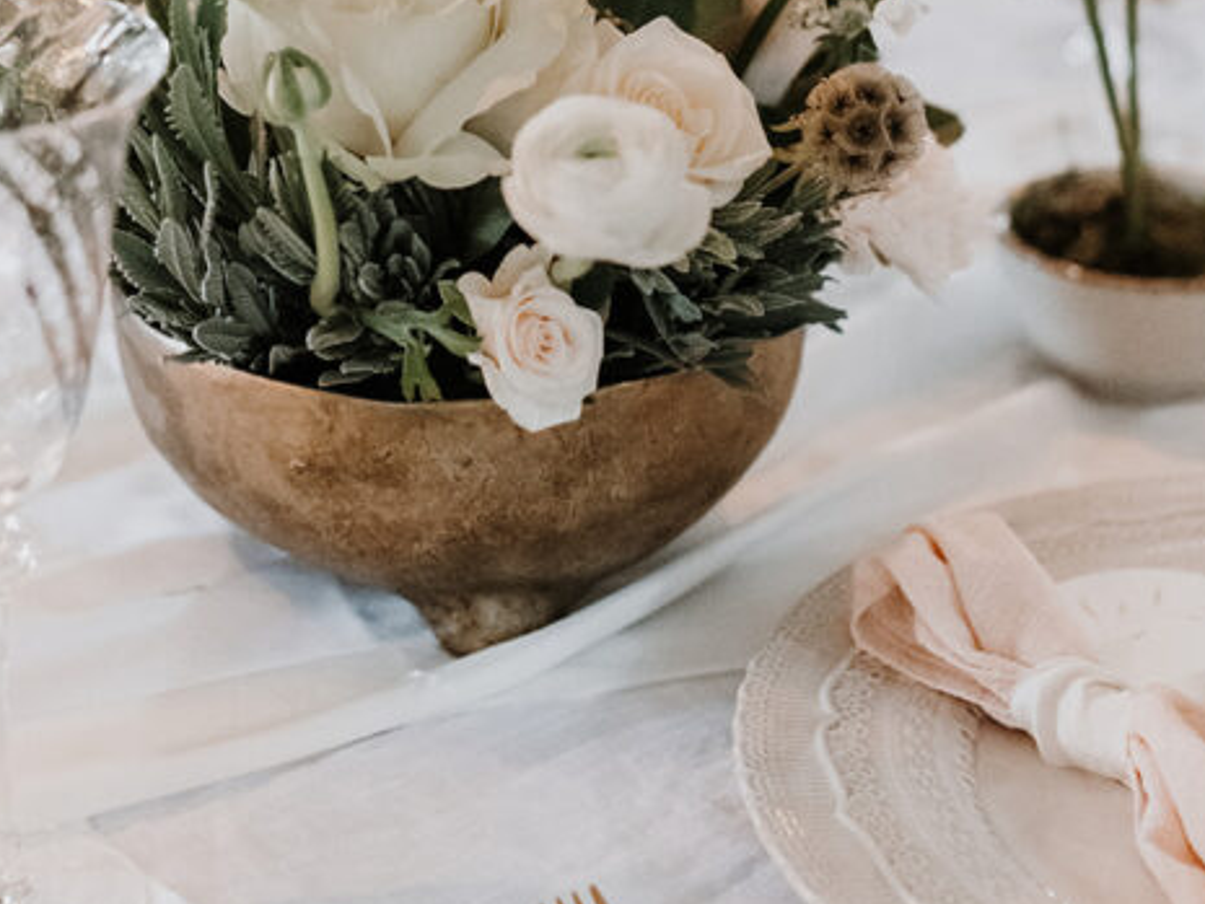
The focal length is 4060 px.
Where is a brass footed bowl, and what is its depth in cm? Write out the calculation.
Location: (459, 475)
Opposite edges: (161, 454), (729, 485)
Size in pixels = sqrt((729 - 161)^2 + (485 - 454)^2) = 569 px
True size: about 14.7 cm
Distance from the camera = focal length * true size / size in pixels = 4060 * 14.7 / 569 = 104.9 cm
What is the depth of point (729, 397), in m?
1.053
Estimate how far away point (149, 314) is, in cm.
105.0
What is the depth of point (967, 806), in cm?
98.8
